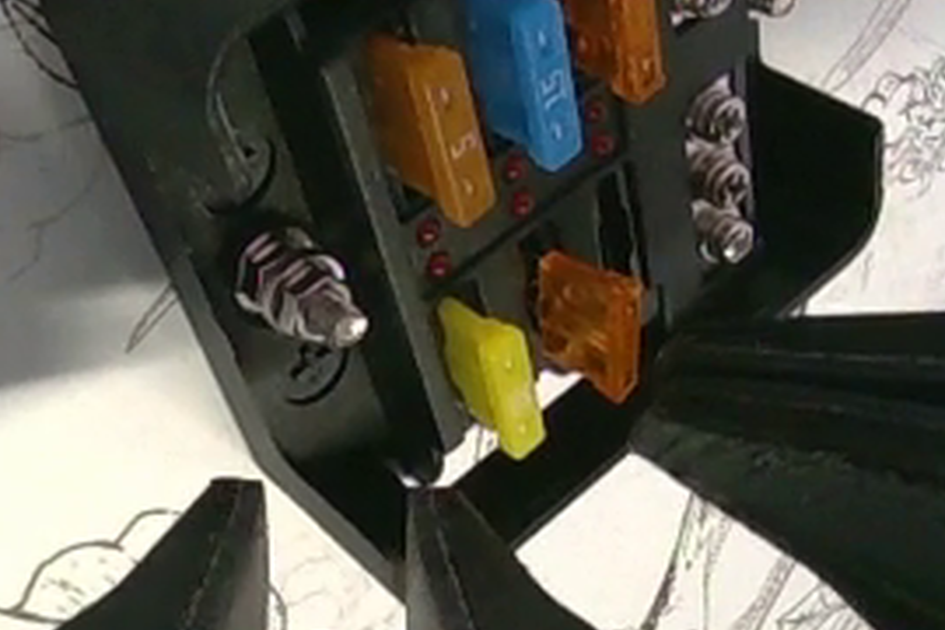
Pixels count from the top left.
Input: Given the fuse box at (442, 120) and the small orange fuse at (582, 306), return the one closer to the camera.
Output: the fuse box
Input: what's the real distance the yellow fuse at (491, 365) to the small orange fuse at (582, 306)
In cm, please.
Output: roughly 1.6 centimeters
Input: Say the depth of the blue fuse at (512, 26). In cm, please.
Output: roughly 13.3 centimeters
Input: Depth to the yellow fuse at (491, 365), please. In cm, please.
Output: roughly 15.2 centimeters
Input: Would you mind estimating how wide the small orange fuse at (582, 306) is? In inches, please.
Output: roughly 0.5 inches
